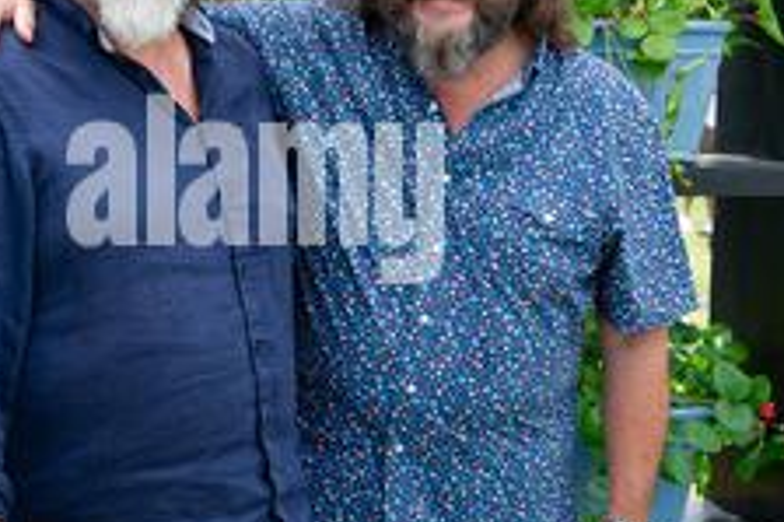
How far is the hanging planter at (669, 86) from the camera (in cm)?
229.5
